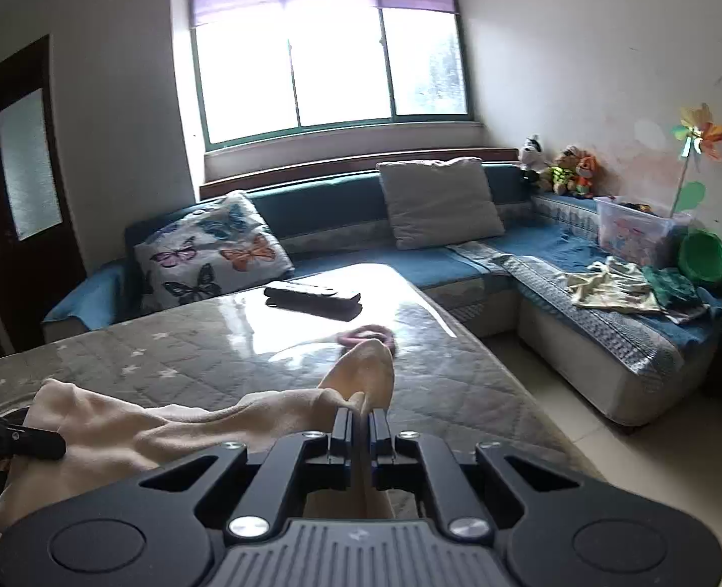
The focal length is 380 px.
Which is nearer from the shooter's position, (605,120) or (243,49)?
(605,120)

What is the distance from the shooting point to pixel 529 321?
1.375m

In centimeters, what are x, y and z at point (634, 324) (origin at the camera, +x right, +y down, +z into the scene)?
(82.9, 7.2, 91.0)

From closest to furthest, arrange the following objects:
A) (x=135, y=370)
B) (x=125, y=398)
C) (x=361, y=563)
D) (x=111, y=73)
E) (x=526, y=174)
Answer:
(x=361, y=563) < (x=125, y=398) < (x=135, y=370) < (x=111, y=73) < (x=526, y=174)

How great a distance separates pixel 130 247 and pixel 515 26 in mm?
2675

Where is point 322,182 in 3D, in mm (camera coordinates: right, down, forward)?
(-194, -571, 1854)

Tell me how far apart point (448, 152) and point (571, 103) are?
0.890 m

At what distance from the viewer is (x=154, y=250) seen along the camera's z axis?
4.831 ft

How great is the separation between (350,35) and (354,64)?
25.1 centimetres

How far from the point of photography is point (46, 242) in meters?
1.727

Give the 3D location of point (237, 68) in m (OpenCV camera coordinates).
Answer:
(-0.868, -1.636, 2.224)

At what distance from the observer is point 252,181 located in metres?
2.098

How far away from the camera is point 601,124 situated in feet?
4.972

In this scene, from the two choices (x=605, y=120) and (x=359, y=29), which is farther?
(x=359, y=29)

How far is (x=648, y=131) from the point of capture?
1234 millimetres

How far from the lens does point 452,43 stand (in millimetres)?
2476

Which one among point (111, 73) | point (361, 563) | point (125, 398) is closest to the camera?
point (361, 563)

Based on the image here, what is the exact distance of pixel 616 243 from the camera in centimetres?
135.5

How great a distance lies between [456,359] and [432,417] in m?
0.088

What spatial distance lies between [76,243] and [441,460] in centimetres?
232.1

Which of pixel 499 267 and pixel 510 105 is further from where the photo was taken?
pixel 510 105

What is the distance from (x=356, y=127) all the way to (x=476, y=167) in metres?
0.993

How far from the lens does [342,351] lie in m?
0.402
